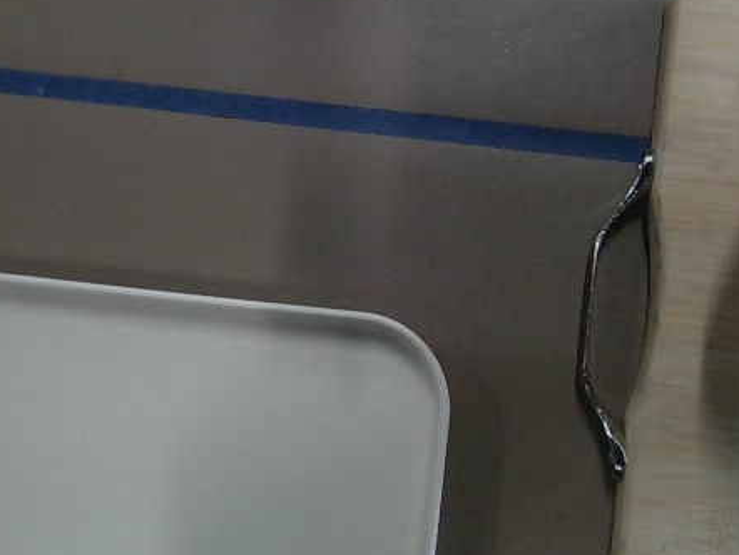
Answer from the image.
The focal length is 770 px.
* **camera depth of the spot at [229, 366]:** 30 cm.
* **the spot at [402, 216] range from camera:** 29 cm.
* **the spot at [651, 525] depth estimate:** 26 cm.
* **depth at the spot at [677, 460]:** 26 cm.
